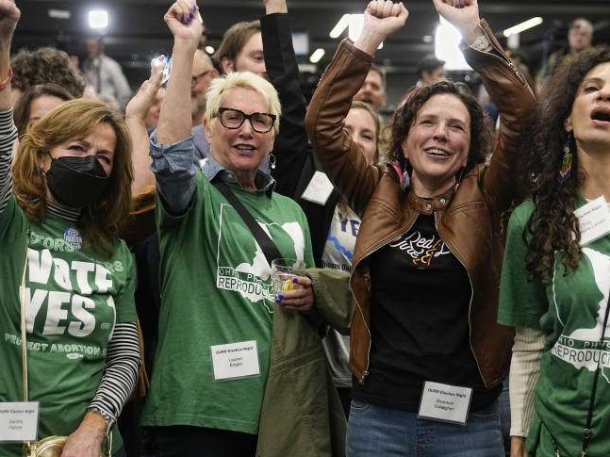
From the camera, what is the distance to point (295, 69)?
8.50 ft

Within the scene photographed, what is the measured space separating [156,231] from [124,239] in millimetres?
113

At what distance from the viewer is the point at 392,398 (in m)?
1.96

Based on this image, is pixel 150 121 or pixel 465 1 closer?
pixel 465 1

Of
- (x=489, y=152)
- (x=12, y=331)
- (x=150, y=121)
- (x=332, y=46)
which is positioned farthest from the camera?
(x=332, y=46)

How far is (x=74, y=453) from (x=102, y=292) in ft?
1.30

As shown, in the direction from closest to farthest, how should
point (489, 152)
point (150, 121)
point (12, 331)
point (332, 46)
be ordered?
point (12, 331) → point (489, 152) → point (150, 121) → point (332, 46)

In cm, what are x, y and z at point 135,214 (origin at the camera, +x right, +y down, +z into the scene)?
(-48, -4, 227)

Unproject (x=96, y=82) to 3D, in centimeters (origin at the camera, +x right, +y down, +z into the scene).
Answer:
(-180, -126, 699)

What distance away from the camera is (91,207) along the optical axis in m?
2.06

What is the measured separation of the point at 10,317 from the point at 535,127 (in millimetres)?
1339

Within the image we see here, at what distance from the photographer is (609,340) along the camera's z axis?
1.66 meters

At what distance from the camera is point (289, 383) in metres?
2.16

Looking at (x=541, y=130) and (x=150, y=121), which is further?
(x=150, y=121)

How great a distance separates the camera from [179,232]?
2.19m

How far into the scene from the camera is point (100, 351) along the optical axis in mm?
1970

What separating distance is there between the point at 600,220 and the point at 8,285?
136 centimetres

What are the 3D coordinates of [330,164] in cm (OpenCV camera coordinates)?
(7, -17, 216)

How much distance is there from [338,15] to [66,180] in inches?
503

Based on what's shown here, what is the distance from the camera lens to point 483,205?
6.68 ft

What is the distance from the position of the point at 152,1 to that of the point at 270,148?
1166 centimetres

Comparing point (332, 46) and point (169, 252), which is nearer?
point (169, 252)

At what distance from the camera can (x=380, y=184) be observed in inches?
85.5
